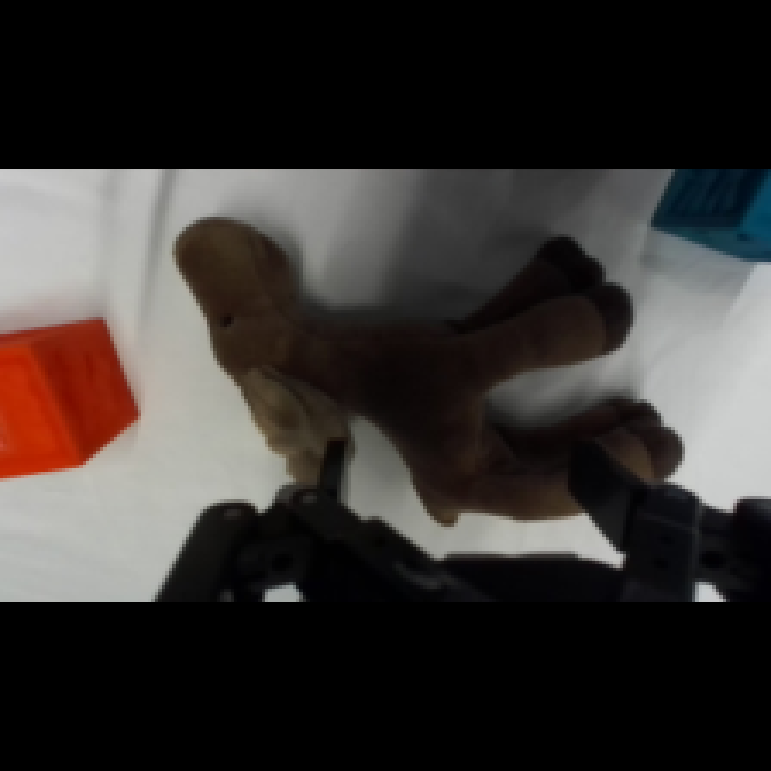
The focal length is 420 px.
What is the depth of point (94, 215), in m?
0.197
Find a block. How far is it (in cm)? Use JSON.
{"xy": [67, 394], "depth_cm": 18.2}
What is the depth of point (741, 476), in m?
0.259
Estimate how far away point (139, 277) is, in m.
0.207
